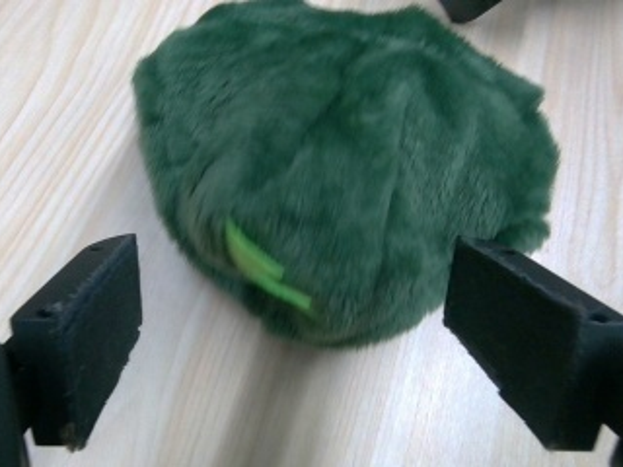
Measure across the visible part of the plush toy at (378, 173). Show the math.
True size ≈ 13.1 cm
Opposite edges: (148, 173), (555, 173)
Apparent size = 555 − 148 = 407 px
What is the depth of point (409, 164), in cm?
11.9
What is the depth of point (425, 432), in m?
0.156
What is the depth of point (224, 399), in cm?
16.1
